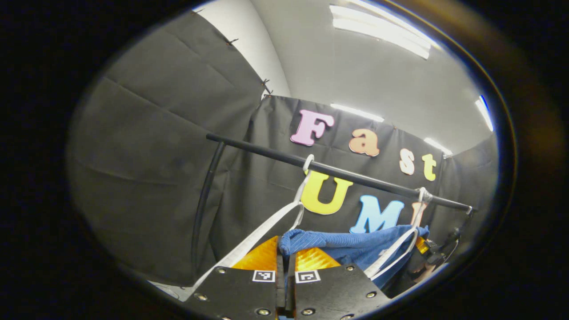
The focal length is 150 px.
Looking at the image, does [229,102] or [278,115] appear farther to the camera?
[278,115]

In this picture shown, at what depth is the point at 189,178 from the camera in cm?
68.3

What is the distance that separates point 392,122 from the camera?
2269 millimetres

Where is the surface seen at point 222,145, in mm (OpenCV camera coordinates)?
(-144, -44, 307)

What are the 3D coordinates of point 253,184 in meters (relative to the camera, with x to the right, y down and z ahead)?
(-0.201, 0.167, 0.901)

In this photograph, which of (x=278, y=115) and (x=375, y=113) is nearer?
(x=278, y=115)

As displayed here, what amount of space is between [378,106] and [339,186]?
7.632ft

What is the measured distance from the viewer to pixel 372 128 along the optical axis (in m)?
1.021

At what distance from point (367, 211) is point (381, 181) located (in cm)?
75.8

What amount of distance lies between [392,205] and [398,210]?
0.082 metres

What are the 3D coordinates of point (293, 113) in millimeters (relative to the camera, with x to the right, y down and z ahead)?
(73, -466, 1133)

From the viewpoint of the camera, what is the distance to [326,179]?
909 mm

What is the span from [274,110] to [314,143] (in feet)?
1.545

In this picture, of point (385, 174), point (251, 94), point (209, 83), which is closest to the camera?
point (209, 83)

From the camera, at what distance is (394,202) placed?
76.2 centimetres

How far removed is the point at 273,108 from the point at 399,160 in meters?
1.178

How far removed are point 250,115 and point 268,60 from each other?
1208 mm

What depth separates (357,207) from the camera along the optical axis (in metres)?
0.815

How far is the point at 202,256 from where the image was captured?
0.686m

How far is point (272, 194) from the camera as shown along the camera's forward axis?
0.884m

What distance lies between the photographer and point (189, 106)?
599mm

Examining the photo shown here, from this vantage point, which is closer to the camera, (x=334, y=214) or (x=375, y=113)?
(x=334, y=214)

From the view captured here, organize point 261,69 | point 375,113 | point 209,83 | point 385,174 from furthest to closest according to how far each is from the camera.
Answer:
point 375,113
point 261,69
point 385,174
point 209,83
